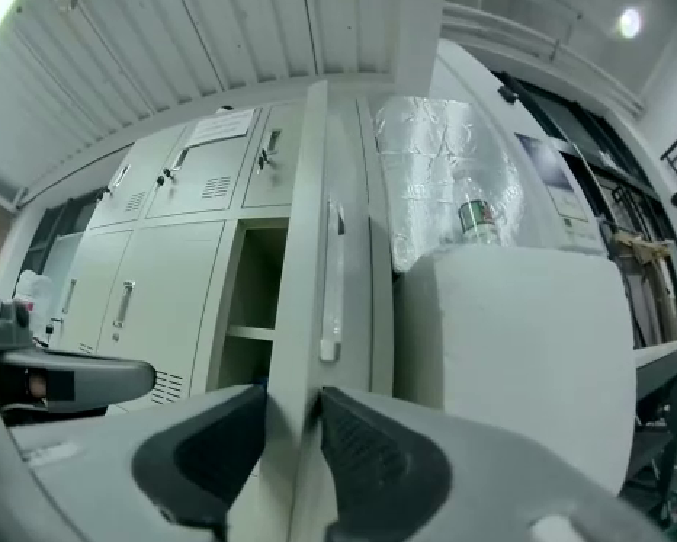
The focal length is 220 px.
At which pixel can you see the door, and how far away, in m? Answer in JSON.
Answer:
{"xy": [307, 266], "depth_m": 0.121}

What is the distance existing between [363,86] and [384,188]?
4.412ft

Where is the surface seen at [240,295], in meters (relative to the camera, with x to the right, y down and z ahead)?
(-0.204, 0.052, 0.427)

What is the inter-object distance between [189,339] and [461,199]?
599 mm

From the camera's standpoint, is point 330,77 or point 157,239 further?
point 330,77

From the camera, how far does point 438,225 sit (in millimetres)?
438

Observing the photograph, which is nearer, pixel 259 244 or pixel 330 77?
pixel 259 244

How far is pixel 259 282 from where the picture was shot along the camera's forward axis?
22.13 inches

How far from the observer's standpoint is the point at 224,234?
0.401 meters

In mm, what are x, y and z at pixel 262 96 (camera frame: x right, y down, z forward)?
(-488, -1260, 1278)

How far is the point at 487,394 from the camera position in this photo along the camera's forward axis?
0.240 meters

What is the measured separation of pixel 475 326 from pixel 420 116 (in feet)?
2.225

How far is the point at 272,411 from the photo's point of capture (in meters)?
0.095

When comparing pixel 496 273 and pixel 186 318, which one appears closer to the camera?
pixel 496 273

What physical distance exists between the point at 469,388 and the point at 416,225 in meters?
0.295

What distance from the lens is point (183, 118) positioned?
1283 mm

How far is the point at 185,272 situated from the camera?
1.215 feet

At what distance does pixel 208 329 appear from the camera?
0.329m
